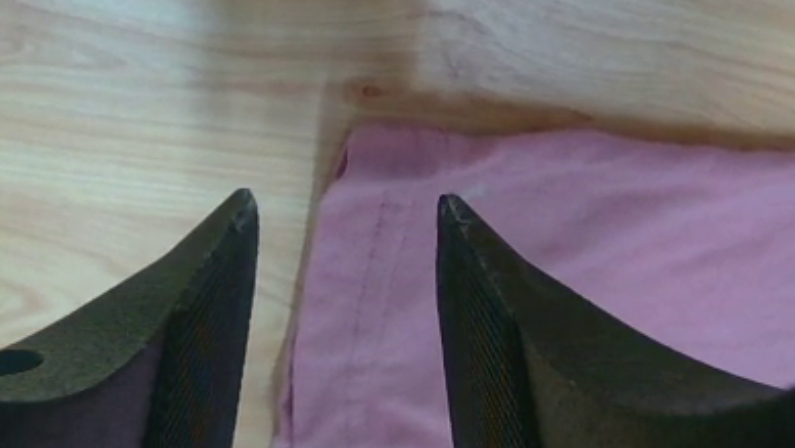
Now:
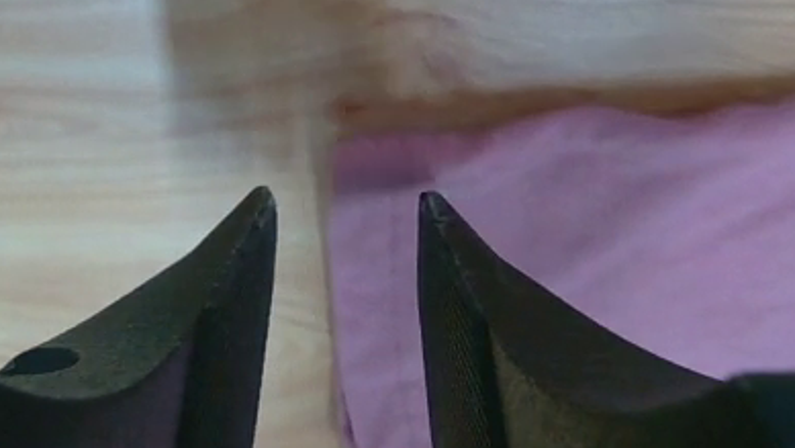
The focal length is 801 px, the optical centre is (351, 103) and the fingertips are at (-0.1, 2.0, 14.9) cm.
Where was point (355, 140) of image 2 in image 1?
[369, 124]
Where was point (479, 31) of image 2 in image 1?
[502, 41]
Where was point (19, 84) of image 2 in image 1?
[57, 10]
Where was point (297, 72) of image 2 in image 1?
[323, 48]
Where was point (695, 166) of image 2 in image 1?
[664, 199]
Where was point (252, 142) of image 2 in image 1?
[268, 107]
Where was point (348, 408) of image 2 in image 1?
[293, 385]
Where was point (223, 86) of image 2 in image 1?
[251, 49]
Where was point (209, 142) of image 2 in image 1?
[227, 100]
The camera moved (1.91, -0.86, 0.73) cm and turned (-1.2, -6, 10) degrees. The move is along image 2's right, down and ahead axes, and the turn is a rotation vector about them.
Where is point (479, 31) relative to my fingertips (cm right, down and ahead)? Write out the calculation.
In image 1: (502, 41)
Lens distortion: small
Corrected for the turn = (502, 41) rotated by (1.2, 6, -10) degrees = (576, -11)
Disparity in x = 576 - 479 = 97 px
Pixels from centre = 576 - 351 = 225 px
Depth = (focal length × move right - pixels from centre × move ahead) / disparity = (801 × 1.91 - 225 × 0.73) / 97 = (1529.91 - 164.25) / 97 = 1365.66 / 97 = 14.1 cm
Right of the camera = (x - centre x) × depth / focal length = (479 - 351) × 14.1 / 801 = 2.3 cm
Down from the camera = (y - centre y) × depth / focal length = (31 - 103) × 14.1 / 801 = -1.3 cm
From the fingertips = (right, down, depth) - fingertips = (2.3, -1.3, 14.1) - (-0.1, 2.0, 14.9) = (2.4, -3.3, -0.8) cm
If I closed now, would that point be between the fingertips? no
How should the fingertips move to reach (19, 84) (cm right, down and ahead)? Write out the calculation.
In image 1: (57, 10)
Lens distortion: small
Corrected for the turn = (57, 10) rotated by (1.2, 6, -10) degrees = (136, 40)
Disparity in x = 136 - 19 = 117 px
Pixels from centre = 136 - 351 = -215 px
Depth = (focal length × move right - pixels from centre × move ahead) / disparity = (801 × 1.91 - (-215) × 0.73) / 117 = (1529.91 - (-156.95)) / 117 = 1686.86 / 117 = 14.4 cm
Right of the camera = (x - centre x) × depth / focal length = (19 - 351) × 14.4 / 801 = -6.0 cm
Down from the camera = (y - centre y) × depth / focal length = (84 - 103) × 14.4 / 801 = -0.3 cm
From the fingertips = (right, down, depth) - fingertips = (-6.0, -0.3, 14.4) - (-0.1, 2.0, 14.9) = (-5.9, -2.3, -0.5) cm
If I closed now, would that point be between the fingertips? no
